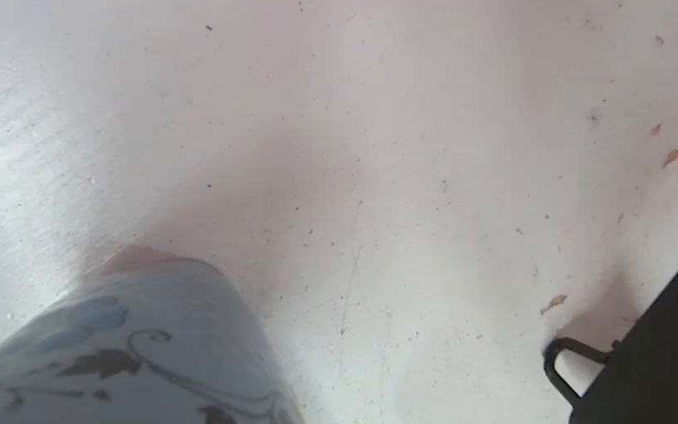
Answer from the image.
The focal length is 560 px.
Question: Which is farther away in this picture, the point at (16, 137) or the point at (673, 125)? Answer in a sentence.
Answer: Of the point at (16, 137) and the point at (673, 125), the more distant from the viewpoint is the point at (673, 125).

Question: Estimate how far from the lens the point at (59, 224) is. I need it in centimeters. Answer in a sentence.
Answer: The estimated depth of the point at (59, 224) from the camera is 16.5 cm.

Question: Could you estimate how far the point at (653, 81) is from the camera in centimeters? Answer in a sentence.
Answer: The depth of the point at (653, 81) is 18.6 cm.

Question: Quick one: depth of the point at (146, 135) in centimeters? Answer in a sentence.
Answer: The depth of the point at (146, 135) is 16.3 cm.

Question: From this vantage point, how far off is the point at (129, 257) in centimeters? Answer in a sentence.
Answer: The distance from the camera to the point at (129, 257) is 17.2 cm.

Question: In this picture, how far from the camera is the point at (348, 270) in centimeters? Answer in a sentence.
Answer: The estimated depth of the point at (348, 270) from the camera is 18.5 cm.

